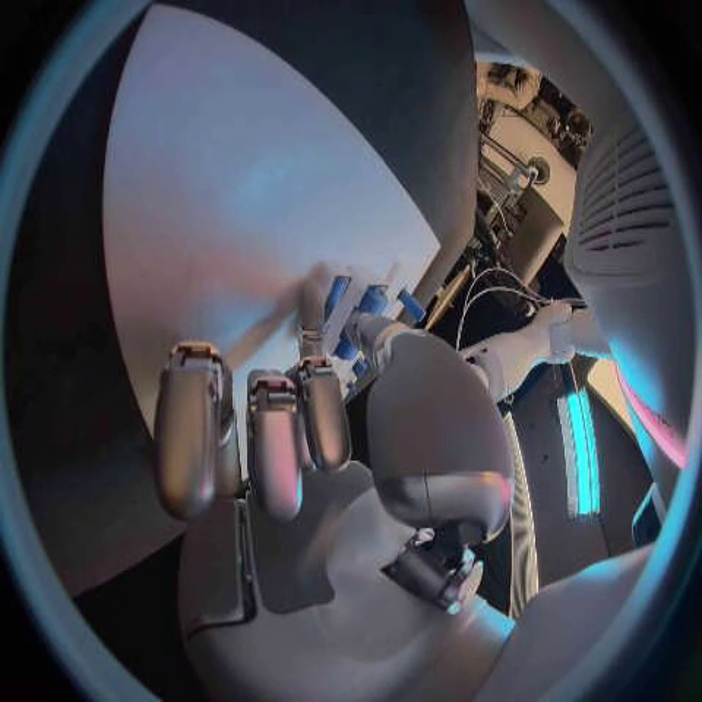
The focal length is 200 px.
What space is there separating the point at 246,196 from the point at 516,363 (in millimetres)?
505

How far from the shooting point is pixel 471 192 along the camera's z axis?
0.281m

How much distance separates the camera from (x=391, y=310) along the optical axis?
11.82 inches

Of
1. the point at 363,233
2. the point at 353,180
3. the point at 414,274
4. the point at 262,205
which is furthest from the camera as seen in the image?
the point at 414,274

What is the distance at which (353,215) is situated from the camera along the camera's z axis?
0.117 meters

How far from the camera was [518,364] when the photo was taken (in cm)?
34.0

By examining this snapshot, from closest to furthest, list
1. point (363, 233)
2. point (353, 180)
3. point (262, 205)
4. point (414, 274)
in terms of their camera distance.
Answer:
point (262, 205)
point (353, 180)
point (363, 233)
point (414, 274)

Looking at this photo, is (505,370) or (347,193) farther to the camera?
(505,370)

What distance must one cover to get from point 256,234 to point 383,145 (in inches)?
3.46

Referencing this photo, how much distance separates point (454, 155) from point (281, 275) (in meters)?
0.216

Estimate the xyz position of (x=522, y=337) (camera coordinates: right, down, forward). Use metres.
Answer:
(0.428, -0.026, 0.369)

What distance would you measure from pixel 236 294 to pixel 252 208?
35mm

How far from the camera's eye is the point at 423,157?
0.127 metres

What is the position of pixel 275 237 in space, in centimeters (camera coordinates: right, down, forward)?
(-3.5, -4.4, 8.6)

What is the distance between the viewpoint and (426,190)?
0.164m

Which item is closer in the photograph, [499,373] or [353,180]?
[353,180]

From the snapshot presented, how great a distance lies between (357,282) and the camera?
14.3cm

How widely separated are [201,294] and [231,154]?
0.049 m

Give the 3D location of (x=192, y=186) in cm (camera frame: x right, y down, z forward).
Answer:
(-5.2, -4.4, 4.5)

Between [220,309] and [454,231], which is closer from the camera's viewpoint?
[220,309]

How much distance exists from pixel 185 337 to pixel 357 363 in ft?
0.857

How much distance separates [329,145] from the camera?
0.243 ft

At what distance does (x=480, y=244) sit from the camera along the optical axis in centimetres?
63.1
